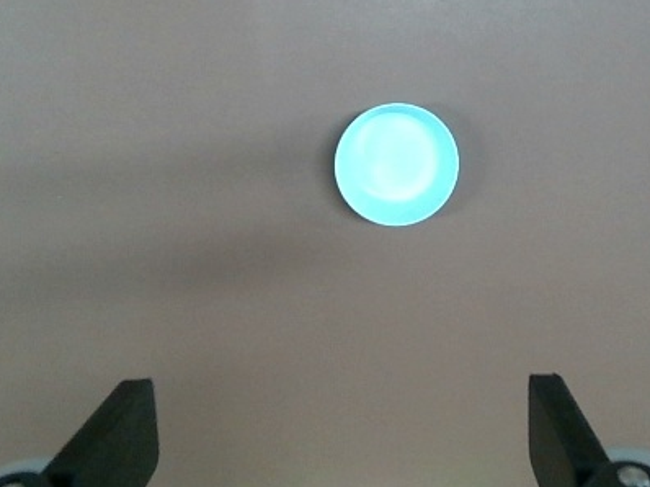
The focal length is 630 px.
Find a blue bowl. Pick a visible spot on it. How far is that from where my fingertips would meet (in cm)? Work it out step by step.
Where the fingertips would meet: pixel (343, 386), depth ≈ 16.4 cm
Blue bowl: pixel (394, 164), depth ≈ 64.7 cm
Ahead = object depth − fingertip depth = 64.7 − 16.4 = 48.3 cm
Right of the fingertips ≈ 2.1 cm
Down from the fingertips ≈ -5.2 cm
Straight-line distance = √(ahead² + right² + down²) = √(48.3² + 2.1² + (-5.2)²) = 48.6 cm
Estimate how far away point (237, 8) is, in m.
0.618
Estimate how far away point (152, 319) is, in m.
0.660
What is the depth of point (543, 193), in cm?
66.5
